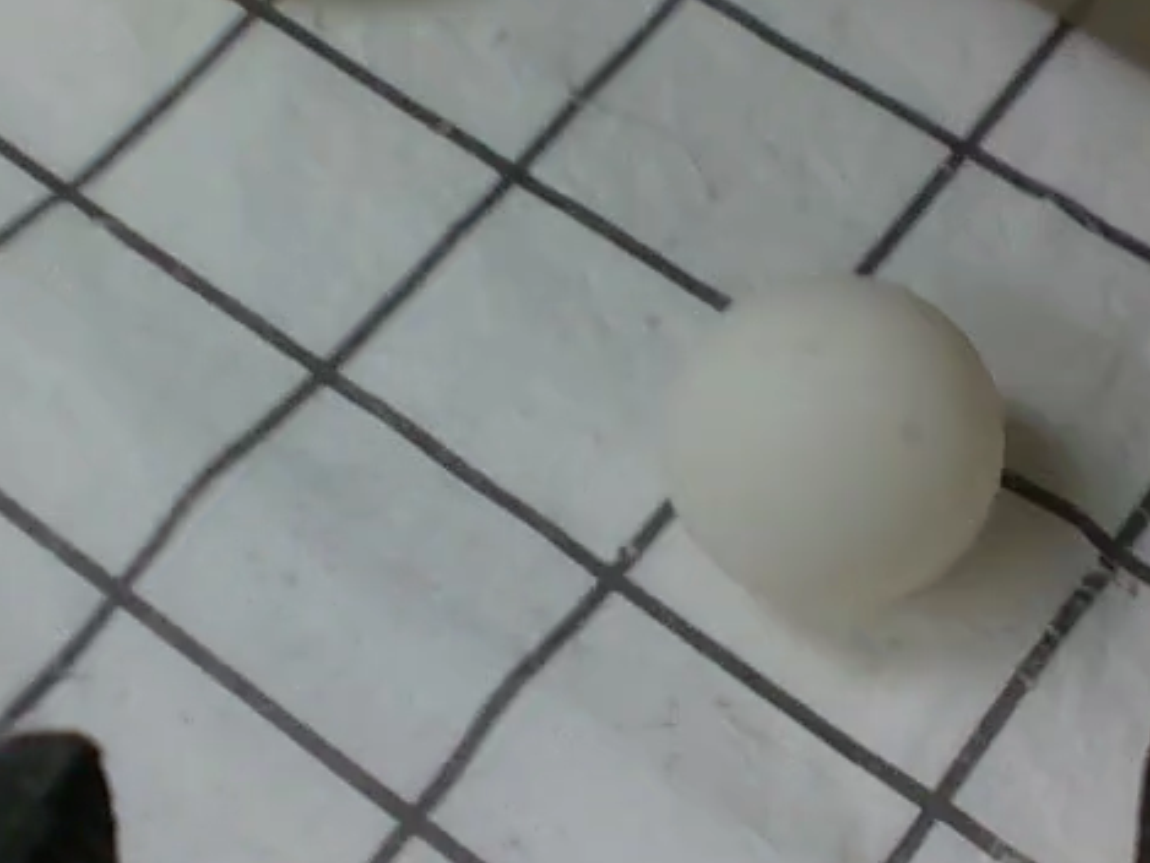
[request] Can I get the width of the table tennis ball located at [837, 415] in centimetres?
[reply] 3.9 cm
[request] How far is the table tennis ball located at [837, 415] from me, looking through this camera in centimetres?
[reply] 24.9 cm
